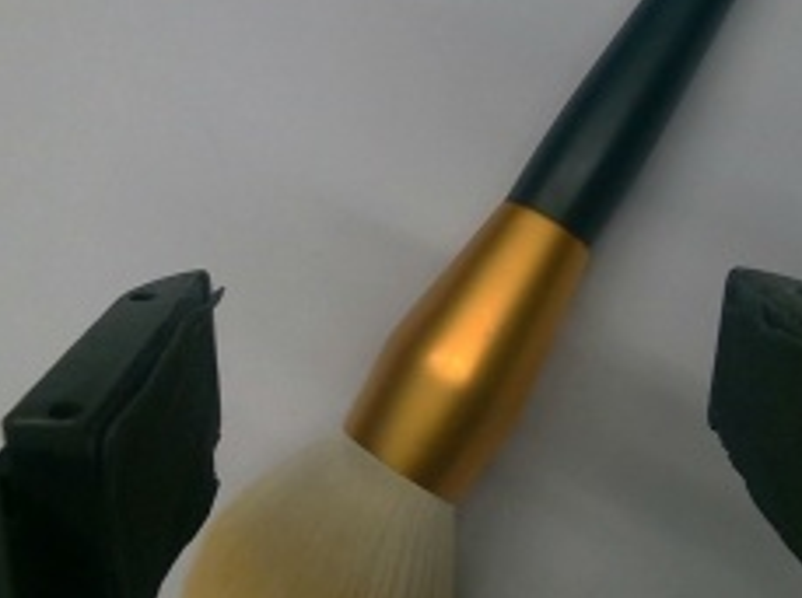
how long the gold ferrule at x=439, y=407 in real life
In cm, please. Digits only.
4.9
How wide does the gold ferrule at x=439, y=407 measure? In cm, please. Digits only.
2.4
